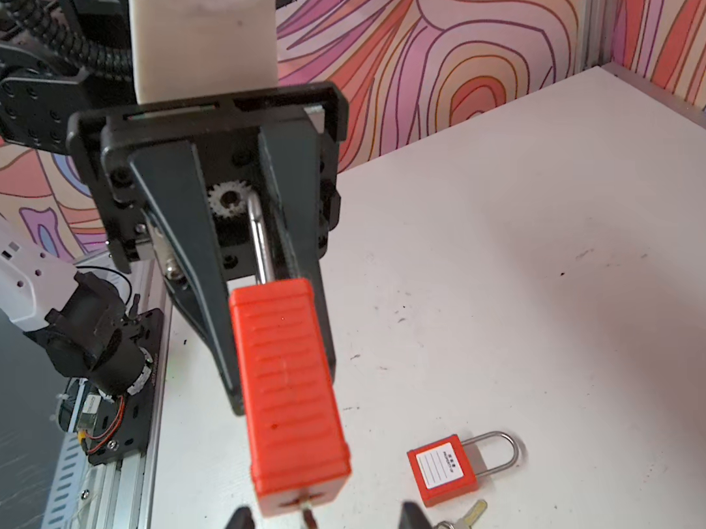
1. What's the as-the-crow-flies distance from the loose key at (459,528) to the point at (568,462) (mm)?
Approximately 99mm
2. How distant is the point at (46,266) from the point at (695,114) (mm)?
Approximately 774mm
3. The point at (611,244) and the point at (617,178): distance (mm)?
Approximately 103mm
4. How far into the scene is the loose key at (459,528), counting from the camera (mm)?
Approximately 340mm
5. What distance is the point at (611,244) from the camera at (mm)?
Approximately 484mm
6. i need the depth for the point at (578,148)
(Unit: mm)
Approximately 599mm
7. i need the depth for the point at (568,462)
(Unit: mm)
Approximately 356mm
8. In this image, is the point at (695,114) over 1000mm away from the camera? Return a boolean.
False
